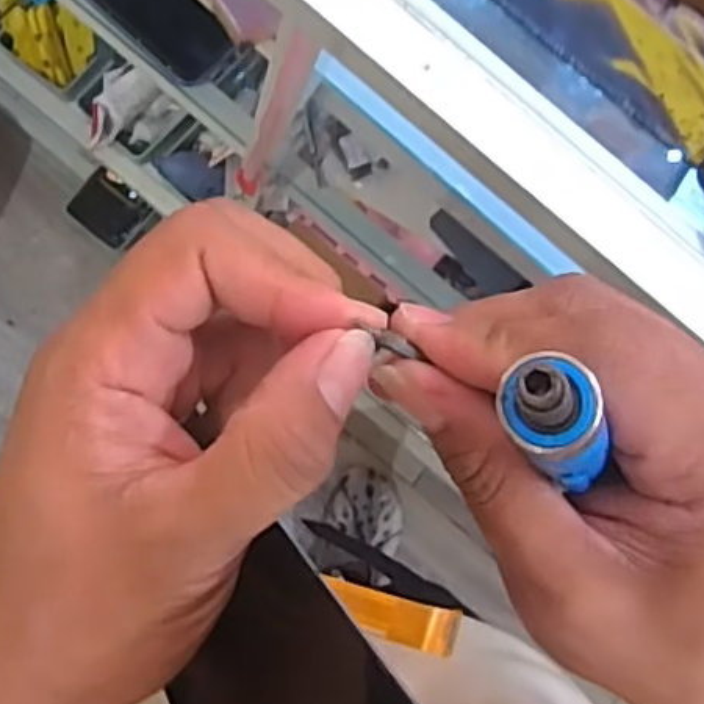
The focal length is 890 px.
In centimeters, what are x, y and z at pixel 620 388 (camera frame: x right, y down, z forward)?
(5.8, 0.7, 19.8)

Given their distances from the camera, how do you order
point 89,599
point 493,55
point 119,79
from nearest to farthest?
point 89,599 → point 493,55 → point 119,79

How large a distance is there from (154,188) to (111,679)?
0.891m

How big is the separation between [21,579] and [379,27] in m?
0.241

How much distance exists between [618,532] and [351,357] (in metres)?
0.076

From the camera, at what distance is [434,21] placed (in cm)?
34.6

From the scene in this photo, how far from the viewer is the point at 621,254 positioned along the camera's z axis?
14.07 inches

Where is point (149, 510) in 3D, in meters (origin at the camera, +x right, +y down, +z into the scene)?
(-0.044, 0.034, 0.200)

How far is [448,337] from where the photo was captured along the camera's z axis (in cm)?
21.3

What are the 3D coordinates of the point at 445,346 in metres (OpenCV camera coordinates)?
(0.022, -0.002, 0.213)

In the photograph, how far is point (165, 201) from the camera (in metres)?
1.057

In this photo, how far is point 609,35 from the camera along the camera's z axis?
1.170 ft

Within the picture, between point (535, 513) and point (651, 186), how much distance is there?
0.192m

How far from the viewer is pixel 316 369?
0.202 m

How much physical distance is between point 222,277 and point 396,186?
2.020ft

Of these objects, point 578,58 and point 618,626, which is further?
point 578,58

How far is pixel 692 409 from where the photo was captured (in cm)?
20.0

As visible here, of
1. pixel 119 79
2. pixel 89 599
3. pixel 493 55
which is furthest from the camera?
pixel 119 79

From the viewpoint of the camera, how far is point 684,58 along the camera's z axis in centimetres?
36.3

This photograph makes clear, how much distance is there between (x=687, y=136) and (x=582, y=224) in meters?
0.060

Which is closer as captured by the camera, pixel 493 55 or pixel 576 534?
pixel 576 534

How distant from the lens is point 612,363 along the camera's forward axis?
0.197 meters

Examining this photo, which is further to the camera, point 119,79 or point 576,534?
point 119,79
